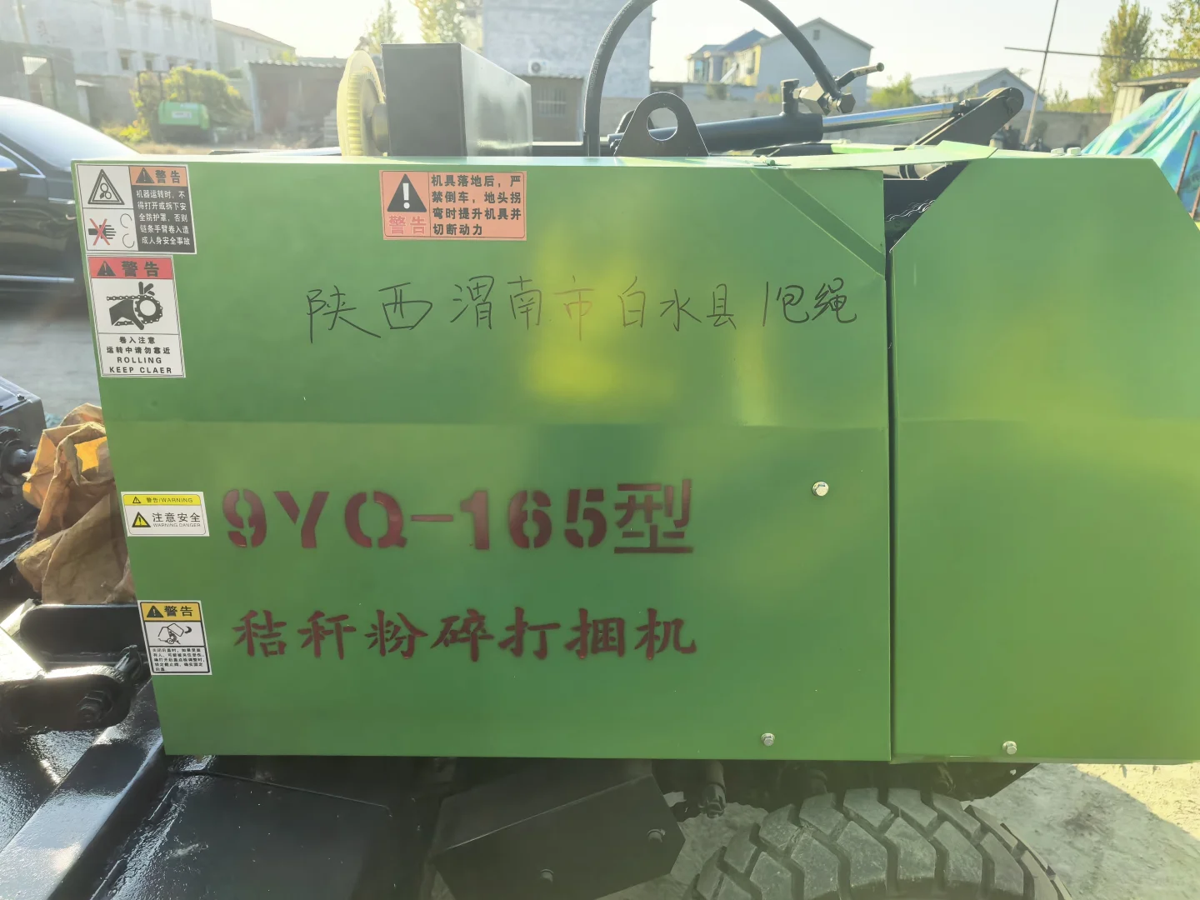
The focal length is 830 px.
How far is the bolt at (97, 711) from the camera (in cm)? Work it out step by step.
Edge pixels: (96, 689), (96, 727)
Actual size ≈ 4.7 cm
Apparent size = 727 − 689 = 38 px
Distance from the camera = focal length × actual size ÷ apparent size = 830 × 4.7 ÷ 38 = 102.7 cm
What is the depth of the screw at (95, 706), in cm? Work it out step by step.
Edge pixels: (94, 689), (94, 728)
Actual size ≈ 4.7 cm
Apparent size = 728 − 689 = 39 px
Distance from the camera = focal length × actual size ÷ apparent size = 830 × 4.7 ÷ 39 = 100.0 cm
